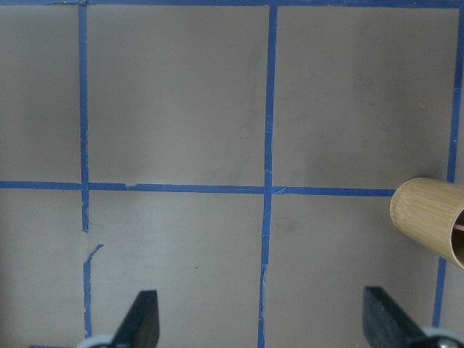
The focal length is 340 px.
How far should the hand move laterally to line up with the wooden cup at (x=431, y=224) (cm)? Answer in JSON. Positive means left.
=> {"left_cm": -19}
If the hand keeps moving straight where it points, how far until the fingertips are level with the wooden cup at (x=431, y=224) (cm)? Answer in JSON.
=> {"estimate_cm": 18}
